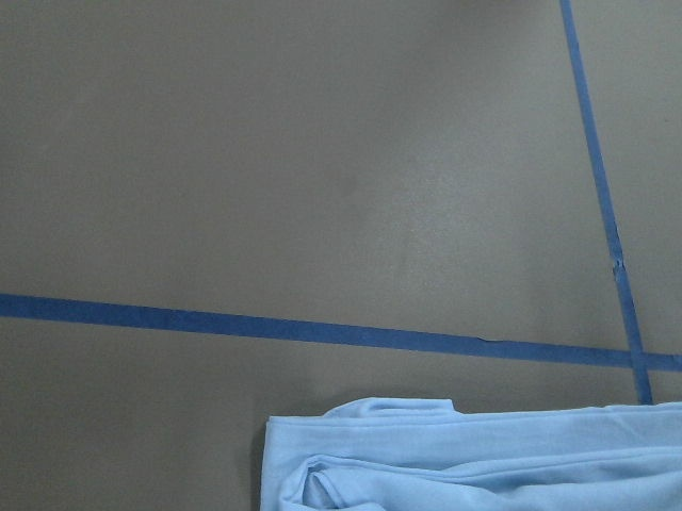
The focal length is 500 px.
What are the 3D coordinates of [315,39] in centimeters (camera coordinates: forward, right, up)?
(31.6, -1.6, 13.9)

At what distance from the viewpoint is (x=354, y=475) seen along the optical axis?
8.43 inches

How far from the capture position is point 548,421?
24.9cm

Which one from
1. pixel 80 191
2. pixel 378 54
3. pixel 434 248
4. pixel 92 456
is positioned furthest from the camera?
pixel 378 54

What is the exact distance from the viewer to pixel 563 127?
1.130ft

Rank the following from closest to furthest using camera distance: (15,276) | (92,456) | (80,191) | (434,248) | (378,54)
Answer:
1. (92,456)
2. (15,276)
3. (80,191)
4. (434,248)
5. (378,54)

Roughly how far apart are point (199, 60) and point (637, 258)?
29.8 cm

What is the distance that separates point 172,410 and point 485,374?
0.513 ft

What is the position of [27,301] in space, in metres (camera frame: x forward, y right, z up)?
(0.218, -0.138, -0.019)

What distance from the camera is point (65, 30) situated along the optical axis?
0.27 meters

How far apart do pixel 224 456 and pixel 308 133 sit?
178mm

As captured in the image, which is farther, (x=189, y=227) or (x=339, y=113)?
(x=339, y=113)

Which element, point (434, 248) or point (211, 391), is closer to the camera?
point (211, 391)

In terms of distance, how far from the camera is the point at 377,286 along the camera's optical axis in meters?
0.26

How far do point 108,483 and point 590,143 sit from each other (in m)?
0.35

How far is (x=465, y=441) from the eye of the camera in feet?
0.76

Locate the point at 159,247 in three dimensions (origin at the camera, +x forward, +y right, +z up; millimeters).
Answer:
(243, -89, 5)

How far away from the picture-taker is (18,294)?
219mm

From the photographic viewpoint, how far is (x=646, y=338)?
297 mm

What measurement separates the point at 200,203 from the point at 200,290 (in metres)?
0.05

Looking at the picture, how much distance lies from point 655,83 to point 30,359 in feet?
1.50

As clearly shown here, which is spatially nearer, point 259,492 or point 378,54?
point 259,492

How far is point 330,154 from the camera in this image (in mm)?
288
